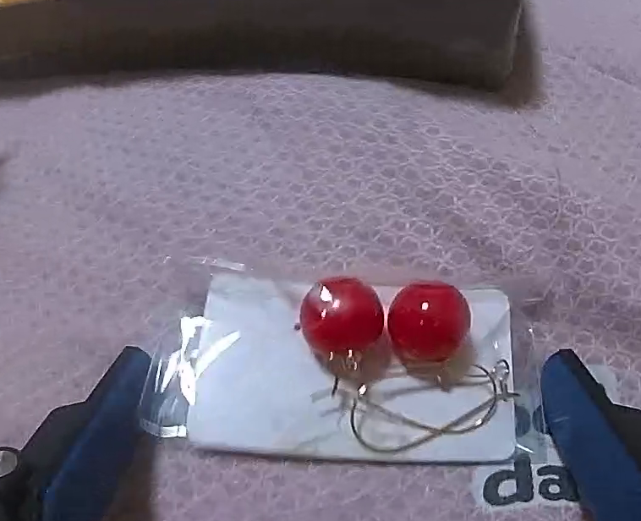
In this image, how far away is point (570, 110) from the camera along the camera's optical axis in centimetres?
13.8

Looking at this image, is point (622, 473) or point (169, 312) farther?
point (169, 312)

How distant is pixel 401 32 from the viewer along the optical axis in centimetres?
14.0

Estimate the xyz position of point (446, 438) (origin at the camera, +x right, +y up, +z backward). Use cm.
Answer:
(2.4, -3.6, -9.7)

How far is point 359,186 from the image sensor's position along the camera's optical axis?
130 millimetres

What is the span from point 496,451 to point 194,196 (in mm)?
96

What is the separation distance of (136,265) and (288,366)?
4.8cm

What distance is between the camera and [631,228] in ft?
0.374

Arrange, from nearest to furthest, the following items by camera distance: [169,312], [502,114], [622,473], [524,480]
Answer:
1. [622,473]
2. [524,480]
3. [169,312]
4. [502,114]

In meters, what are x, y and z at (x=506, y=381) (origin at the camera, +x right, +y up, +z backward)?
(0.038, -0.026, -0.101)

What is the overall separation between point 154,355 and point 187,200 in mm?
43

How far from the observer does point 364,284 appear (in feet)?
0.382

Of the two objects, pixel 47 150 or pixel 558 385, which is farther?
pixel 47 150

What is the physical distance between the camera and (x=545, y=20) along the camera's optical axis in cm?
16.2

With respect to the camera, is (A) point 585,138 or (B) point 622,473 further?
(A) point 585,138

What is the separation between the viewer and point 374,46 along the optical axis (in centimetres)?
14.6

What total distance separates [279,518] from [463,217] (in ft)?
0.262

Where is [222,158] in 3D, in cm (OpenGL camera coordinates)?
(-2.7, 2.8, -13.9)

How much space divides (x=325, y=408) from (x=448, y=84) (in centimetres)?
10.2

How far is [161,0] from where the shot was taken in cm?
14.0

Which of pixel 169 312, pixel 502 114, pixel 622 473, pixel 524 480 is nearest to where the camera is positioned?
pixel 622 473

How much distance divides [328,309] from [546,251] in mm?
54

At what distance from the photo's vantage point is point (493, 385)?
0.101 metres
